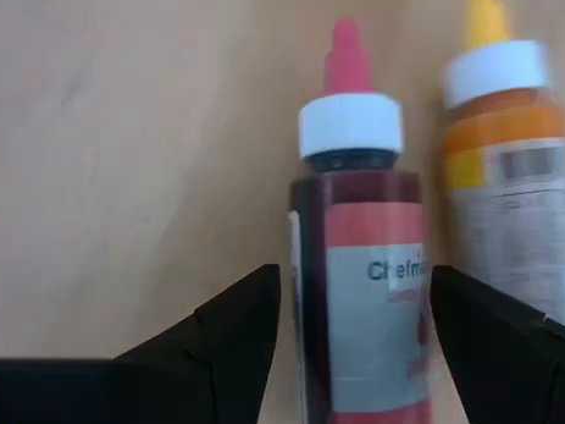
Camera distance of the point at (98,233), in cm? Around 11.1 cm.
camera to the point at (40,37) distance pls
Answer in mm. Around 114 mm.
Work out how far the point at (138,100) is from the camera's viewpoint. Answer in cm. Around 11.6 cm.
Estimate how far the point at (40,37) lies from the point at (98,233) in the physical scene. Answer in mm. Around 56 mm.
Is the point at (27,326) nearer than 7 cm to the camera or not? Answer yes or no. No.
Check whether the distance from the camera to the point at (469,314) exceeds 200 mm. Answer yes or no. No.
